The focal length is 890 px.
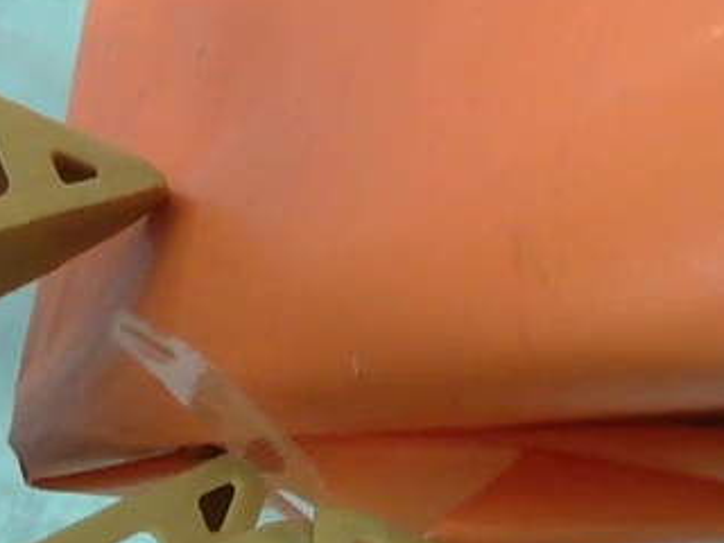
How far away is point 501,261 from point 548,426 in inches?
0.81

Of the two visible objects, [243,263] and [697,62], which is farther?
[243,263]

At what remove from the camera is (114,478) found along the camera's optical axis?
0.440 feet

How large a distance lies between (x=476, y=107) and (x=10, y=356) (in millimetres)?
299

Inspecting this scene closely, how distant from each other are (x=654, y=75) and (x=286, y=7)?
63 millimetres

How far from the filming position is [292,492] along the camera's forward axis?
11.1 centimetres

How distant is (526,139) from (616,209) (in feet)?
0.042

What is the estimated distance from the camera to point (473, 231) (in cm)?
8.2

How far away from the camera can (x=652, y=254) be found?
0.068 meters

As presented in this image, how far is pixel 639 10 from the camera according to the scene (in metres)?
0.074

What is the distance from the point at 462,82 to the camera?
8.9cm

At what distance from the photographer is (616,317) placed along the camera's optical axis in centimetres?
7.0

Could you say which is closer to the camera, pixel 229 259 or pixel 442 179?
pixel 442 179

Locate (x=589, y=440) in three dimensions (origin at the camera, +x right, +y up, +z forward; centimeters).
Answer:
(2.2, -1.6, 8.8)

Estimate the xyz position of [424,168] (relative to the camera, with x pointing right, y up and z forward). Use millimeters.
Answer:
(6, 10, 90)

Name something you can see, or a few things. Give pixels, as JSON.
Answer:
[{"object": "clear tape strip", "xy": [195, 378]}]

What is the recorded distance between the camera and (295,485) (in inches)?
4.35

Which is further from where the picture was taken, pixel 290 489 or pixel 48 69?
pixel 48 69
